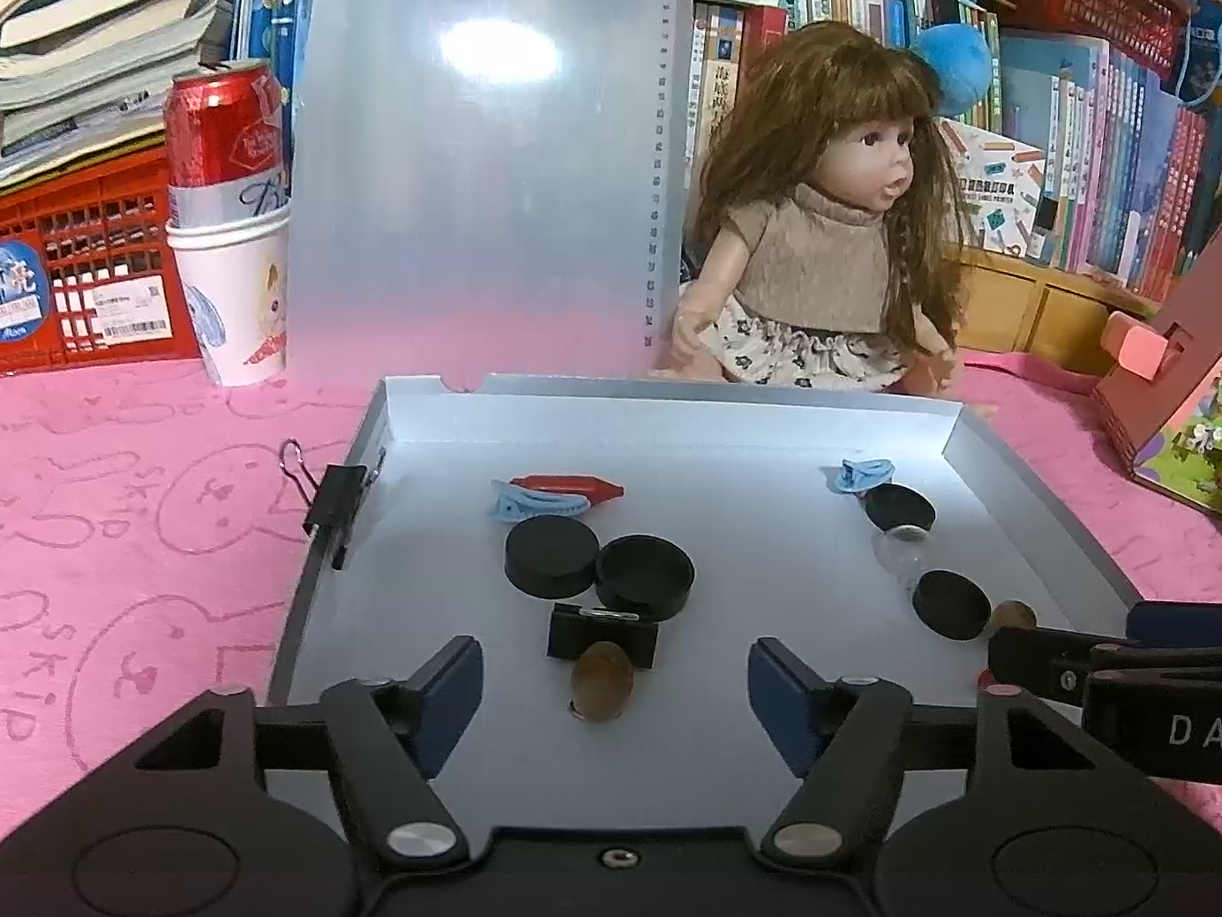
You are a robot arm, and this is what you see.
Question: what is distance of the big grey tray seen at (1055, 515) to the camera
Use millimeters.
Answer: 254 millimeters

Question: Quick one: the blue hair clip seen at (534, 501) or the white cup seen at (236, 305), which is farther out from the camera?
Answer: the white cup

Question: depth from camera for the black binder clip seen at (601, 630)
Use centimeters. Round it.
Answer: 20 centimeters

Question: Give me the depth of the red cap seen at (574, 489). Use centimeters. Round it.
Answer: 26 centimeters

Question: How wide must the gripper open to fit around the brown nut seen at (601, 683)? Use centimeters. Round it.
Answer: 2 centimeters

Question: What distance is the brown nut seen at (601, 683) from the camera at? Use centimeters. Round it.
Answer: 18 centimeters

